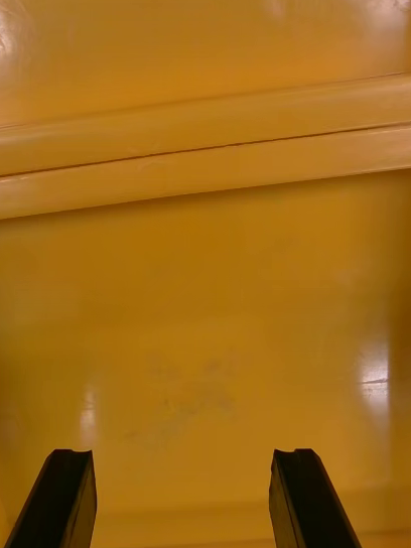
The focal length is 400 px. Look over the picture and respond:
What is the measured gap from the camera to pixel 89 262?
218mm

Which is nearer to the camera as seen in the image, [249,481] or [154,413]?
[154,413]

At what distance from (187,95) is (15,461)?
258 mm

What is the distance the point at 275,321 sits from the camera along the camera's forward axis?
0.775 ft

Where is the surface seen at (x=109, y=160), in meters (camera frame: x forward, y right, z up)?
(0.139, -0.034, 0.040)

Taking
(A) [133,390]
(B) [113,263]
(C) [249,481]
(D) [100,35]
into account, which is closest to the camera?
(D) [100,35]

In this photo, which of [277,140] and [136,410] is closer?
[277,140]

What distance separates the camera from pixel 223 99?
193 mm

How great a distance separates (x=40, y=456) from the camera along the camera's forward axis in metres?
0.264

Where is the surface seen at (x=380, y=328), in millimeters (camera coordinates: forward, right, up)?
(241, 103, -32)

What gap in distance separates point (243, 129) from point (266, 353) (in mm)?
146

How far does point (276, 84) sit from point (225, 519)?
0.943ft

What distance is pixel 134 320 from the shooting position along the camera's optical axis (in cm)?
23.2

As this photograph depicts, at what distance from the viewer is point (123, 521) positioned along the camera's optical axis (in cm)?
28.7

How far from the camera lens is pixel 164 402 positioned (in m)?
0.252

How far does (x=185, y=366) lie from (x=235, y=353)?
31mm

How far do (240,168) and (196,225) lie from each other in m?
0.075

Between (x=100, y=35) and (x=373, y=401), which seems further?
(x=373, y=401)

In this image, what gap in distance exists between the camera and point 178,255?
21.9 centimetres

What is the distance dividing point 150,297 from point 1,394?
0.118 meters

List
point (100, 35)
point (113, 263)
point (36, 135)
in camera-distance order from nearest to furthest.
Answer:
point (36, 135)
point (100, 35)
point (113, 263)

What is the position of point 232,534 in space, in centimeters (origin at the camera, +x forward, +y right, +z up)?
(29.5, 2.0, -19.2)

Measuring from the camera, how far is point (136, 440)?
0.860 ft
